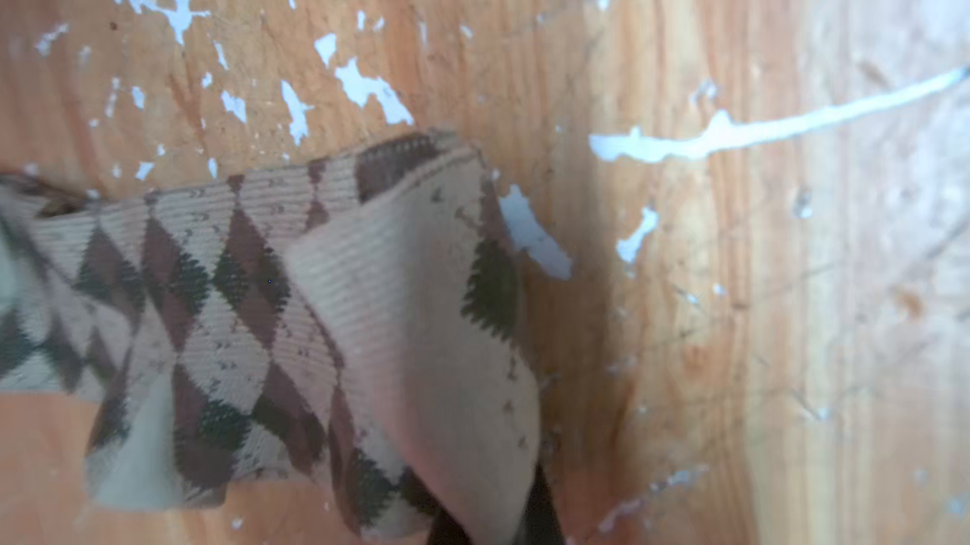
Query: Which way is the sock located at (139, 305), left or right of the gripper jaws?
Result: left
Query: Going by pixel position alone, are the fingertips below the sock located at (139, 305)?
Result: yes
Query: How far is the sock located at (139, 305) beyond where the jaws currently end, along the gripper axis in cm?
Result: 6 centimetres
